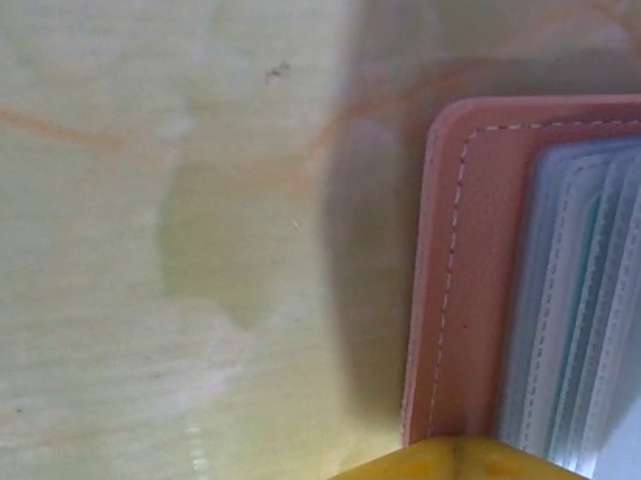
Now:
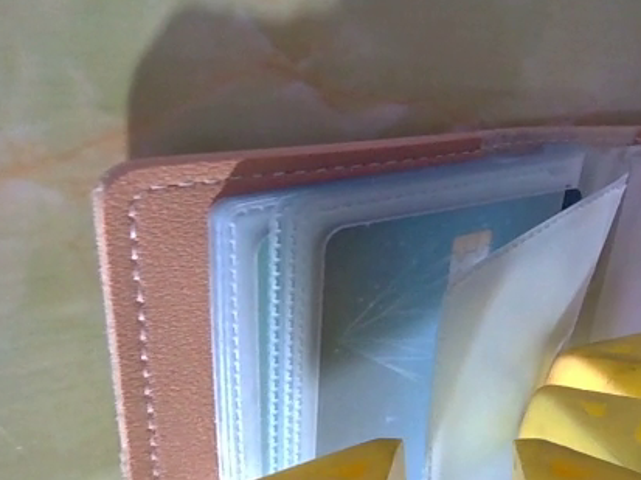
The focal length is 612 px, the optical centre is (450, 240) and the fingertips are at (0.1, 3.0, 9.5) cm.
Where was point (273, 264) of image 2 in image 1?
[600, 225]
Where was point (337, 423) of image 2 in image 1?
[623, 404]
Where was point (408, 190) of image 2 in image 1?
out of view
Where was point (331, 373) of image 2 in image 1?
[632, 350]
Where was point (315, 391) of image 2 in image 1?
[616, 369]
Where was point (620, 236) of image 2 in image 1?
out of view
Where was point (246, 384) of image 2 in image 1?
[547, 356]
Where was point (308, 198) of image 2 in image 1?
out of view
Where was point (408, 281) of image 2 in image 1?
out of view
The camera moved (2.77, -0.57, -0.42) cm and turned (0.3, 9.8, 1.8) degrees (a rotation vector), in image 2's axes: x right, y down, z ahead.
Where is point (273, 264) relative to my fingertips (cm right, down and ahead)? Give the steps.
Match in image 1: (600, 225)
Lens distortion: small
Without the rotation = (600, 225) rotated by (-0.3, -9.8, -1.8) degrees = (492, 226)
Parallax in x = 492 - 273 = 219 px
Pixels from centre = 492 - 450 = 42 px
Depth = (focal length · move right - pixels from centre · move ahead) / parallax = (612 · 2.77 - 42 · (-0.42)) / 219 = (1695.24 - (-17.64)) / 219 = 1712.88 / 219 = 7.8 cm
Right of the camera = (x - centre x) · depth / focal length = (273 - 450) · 7.8 / 612 = -2.3 cm
Down from the camera = (y - centre y) · depth / focal length = (264 - 240) · 7.8 / 612 = 0.3 cm
Offset = (right, down, depth) - fingertips = (-2.3, 0.3, 7.8) - (0.1, 3.0, 9.5) = (-2.4, -2.7, -1.7) cm
Would the fingertips close on that exact spot? no
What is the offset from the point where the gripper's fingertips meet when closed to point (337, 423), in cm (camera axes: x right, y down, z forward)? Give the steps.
Match in image 1: (623, 404)
Lens distortion: small
Without the rotation = (623, 404) rotated by (-0.3, -9.8, -1.8) degrees = (519, 398)
Parallax in x = 519 - 337 = 182 px
Pixels from centre = 519 - 450 = 69 px
Depth = (focal length · move right - pixels from centre · move ahead) / parallax = (612 · 2.77 - 69 · (-0.42)) / 182 = (1695.24 - (-28.98)) / 182 = 1724.22 / 182 = 9.5 cm
Right of the camera = (x - centre x) · depth / focal length = (337 - 450) · 9.5 / 612 = -1.8 cm
Down from the camera = (y - centre y) · depth / focal length = (423 - 240) · 9.5 / 612 = 2.8 cm
Offset = (right, down, depth) - fingertips = (-1.8, 2.8, 9.5) - (0.1, 3.0, 9.5) = (-1.9, -0.2, 0.0) cm
Would the fingertips close on that exact spot? yes
